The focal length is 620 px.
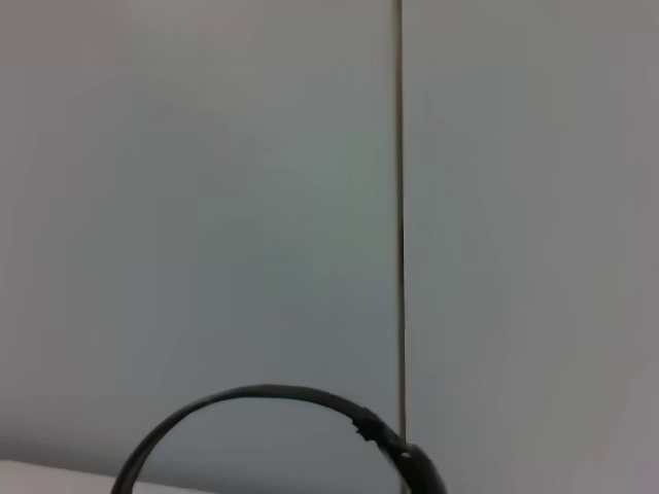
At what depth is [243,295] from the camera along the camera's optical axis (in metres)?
0.485

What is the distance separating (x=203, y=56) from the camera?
479 mm

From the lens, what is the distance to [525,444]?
431 mm

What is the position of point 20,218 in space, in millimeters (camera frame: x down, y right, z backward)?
(-26, -272, -542)

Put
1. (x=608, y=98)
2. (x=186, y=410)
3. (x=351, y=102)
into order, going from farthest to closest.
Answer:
(x=186, y=410)
(x=351, y=102)
(x=608, y=98)

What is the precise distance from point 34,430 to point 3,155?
0.242 m

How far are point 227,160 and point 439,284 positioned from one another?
0.187m

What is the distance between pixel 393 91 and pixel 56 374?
373 mm

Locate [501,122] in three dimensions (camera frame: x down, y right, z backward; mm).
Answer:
(-83, 110, -417)

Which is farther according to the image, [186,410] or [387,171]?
[186,410]

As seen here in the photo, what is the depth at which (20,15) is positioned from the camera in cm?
52.4

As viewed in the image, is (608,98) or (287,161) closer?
(608,98)

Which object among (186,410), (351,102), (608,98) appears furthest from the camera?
(186,410)

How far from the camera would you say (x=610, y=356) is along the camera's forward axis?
411 millimetres

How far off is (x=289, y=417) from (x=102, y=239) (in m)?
0.213

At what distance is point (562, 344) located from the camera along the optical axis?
0.417 m

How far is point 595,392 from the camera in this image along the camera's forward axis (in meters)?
0.416

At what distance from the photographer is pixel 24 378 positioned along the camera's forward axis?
0.554 m

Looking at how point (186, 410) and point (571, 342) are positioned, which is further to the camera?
point (186, 410)

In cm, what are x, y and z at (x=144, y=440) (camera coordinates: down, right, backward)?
(16.1, -16.0, -52.3)

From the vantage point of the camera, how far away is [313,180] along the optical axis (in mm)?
460

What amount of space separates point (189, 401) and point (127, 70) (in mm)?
270

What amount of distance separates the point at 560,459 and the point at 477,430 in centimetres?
5.7
